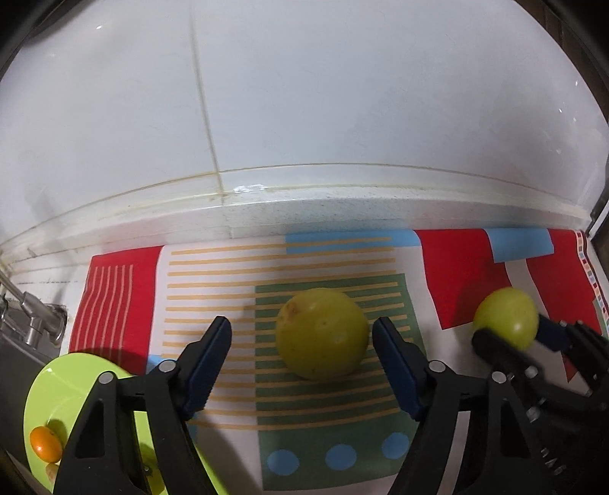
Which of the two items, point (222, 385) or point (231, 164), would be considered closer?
point (222, 385)

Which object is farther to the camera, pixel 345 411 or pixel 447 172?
pixel 447 172

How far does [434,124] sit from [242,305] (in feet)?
0.603

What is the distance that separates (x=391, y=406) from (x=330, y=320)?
7.1 cm

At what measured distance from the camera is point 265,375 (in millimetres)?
122

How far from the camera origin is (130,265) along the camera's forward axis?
0.506 ft

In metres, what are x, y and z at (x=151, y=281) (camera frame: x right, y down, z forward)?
(-0.114, 0.018, 0.150)

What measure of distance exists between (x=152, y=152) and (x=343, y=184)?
0.139 metres

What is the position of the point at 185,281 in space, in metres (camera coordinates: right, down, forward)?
(-0.084, 0.016, 0.153)

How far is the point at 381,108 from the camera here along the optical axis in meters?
0.119

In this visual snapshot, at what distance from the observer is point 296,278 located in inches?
6.18

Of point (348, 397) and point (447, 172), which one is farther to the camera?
point (447, 172)

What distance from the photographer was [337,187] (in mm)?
161

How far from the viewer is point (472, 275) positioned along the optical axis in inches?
6.13

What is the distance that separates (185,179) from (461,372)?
23.4 centimetres

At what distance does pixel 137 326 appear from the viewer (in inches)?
5.26

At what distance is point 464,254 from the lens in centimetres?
16.4

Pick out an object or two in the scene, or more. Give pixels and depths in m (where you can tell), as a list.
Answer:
- patterned mat (213, 289): 0.152 m
- metal faucet (36, 324)
- larger fruit (322, 333): 0.095 m
- white tiled wall (304, 114): 0.122 m
- small orange fruit (45, 443)
- lime-green plate (57, 385)
